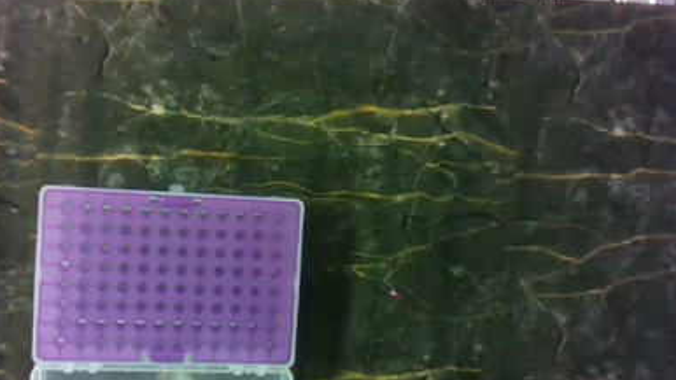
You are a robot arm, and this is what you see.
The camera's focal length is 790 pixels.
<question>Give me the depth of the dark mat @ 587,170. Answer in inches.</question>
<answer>18.0 inches</answer>
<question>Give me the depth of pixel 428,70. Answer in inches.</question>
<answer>17.0 inches</answer>
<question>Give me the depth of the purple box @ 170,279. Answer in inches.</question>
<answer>14.2 inches</answer>
